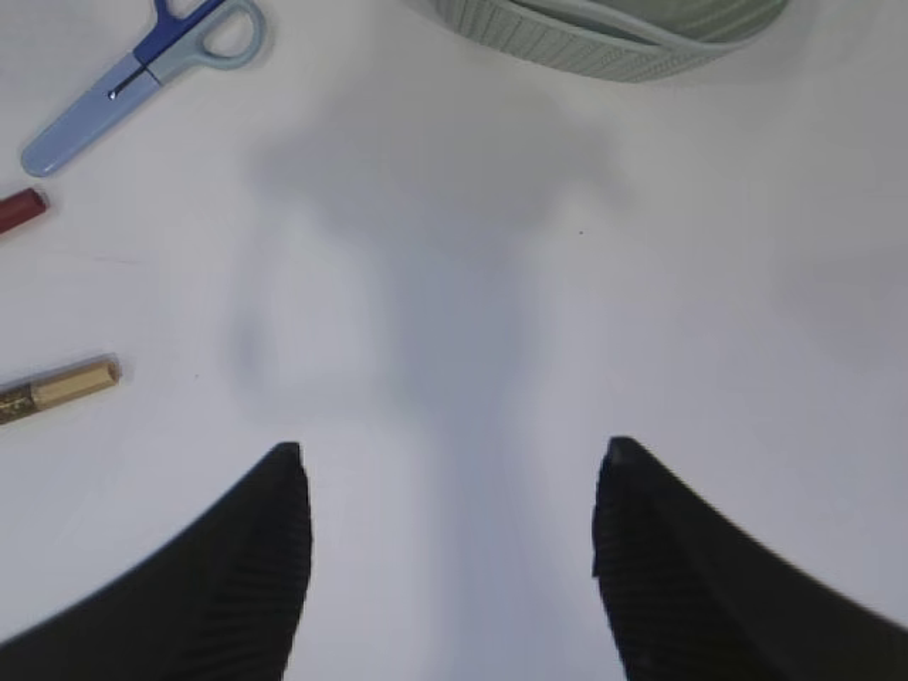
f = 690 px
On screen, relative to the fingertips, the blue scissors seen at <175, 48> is higher.
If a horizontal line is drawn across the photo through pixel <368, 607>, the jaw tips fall above it.
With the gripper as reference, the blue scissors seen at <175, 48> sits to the left.
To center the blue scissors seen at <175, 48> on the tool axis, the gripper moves 0.117 metres left and 0.052 metres up.
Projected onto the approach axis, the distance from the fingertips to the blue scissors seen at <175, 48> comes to 0.234 metres.
